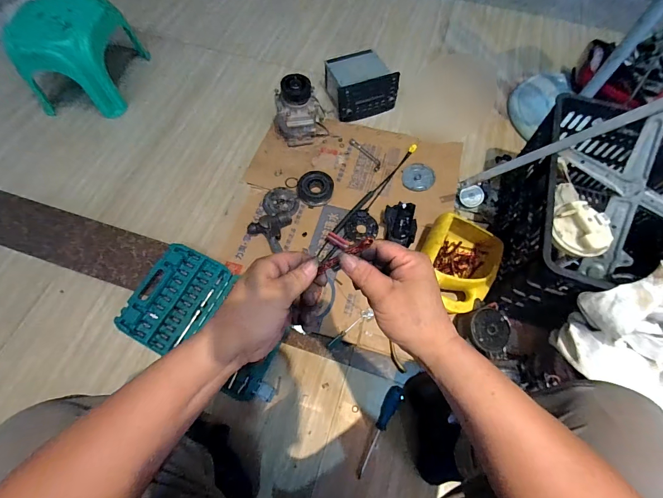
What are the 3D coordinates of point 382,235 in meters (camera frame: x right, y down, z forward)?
(0.140, -0.036, 0.907)

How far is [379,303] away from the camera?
0.288 metres

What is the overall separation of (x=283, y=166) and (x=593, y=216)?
0.803m

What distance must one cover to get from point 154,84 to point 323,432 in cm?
137.7

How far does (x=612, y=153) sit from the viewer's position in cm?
86.1

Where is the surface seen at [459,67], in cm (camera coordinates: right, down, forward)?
(49.2, -69.8, 126.1)

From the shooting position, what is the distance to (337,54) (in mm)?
1380

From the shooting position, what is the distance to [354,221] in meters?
0.928

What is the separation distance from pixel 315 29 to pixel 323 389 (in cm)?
143.9

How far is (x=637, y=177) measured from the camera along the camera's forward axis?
0.636 meters

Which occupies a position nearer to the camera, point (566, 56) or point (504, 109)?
point (504, 109)

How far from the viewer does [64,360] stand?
750mm

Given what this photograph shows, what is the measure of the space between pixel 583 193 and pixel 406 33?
3.184 feet

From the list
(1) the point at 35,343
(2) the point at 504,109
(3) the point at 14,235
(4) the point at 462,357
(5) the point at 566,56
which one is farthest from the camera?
(5) the point at 566,56

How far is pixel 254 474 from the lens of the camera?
673 mm

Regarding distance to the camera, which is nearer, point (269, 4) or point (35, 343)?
point (35, 343)

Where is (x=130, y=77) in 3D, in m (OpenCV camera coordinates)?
(-0.812, -0.690, 1.319)

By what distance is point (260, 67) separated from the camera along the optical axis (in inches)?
51.96

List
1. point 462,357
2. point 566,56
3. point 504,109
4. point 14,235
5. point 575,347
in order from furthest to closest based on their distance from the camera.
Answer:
point 566,56 > point 504,109 > point 14,235 > point 575,347 > point 462,357

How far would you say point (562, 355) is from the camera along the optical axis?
2.069 ft

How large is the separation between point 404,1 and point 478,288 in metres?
1.411

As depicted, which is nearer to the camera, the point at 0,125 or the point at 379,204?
the point at 379,204

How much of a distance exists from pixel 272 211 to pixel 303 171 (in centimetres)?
17.7
